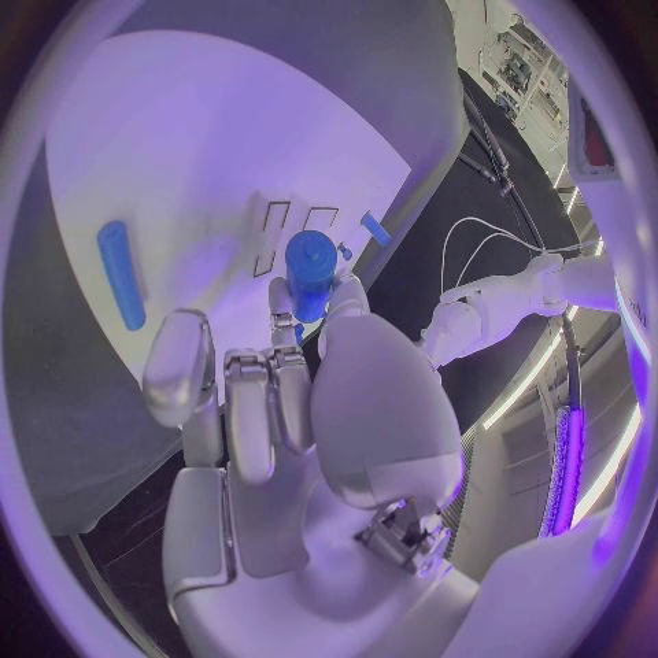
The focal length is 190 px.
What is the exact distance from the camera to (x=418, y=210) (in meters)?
0.512

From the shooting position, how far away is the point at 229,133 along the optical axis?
0.206 ft

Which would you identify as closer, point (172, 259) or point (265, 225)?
point (172, 259)

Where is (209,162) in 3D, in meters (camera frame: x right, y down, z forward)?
(-0.055, -0.064, 0.065)

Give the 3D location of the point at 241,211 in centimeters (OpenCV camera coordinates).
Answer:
(-5.1, -5.9, 10.1)

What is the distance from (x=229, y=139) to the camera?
6.5cm

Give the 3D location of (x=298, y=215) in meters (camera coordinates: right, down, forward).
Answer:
(-0.021, -0.075, 0.143)

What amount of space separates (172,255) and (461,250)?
789 mm

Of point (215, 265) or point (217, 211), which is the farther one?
point (215, 265)

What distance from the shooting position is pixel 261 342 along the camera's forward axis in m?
0.271

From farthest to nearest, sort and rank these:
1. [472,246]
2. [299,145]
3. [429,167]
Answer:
[472,246] > [429,167] > [299,145]

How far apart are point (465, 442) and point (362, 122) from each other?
2.191 meters

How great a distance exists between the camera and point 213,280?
0.120 m

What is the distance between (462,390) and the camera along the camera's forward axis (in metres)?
0.896

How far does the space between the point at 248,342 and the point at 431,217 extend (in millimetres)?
695

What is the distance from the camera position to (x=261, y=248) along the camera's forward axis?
5.16 inches

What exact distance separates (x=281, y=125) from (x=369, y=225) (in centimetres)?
16.6

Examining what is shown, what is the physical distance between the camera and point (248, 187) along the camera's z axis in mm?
93

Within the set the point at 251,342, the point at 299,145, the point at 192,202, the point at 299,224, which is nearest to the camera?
the point at 192,202

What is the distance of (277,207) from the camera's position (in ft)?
0.364

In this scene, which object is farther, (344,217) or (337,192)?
(344,217)

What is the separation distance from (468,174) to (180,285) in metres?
0.789

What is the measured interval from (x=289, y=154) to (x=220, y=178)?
0.152 feet
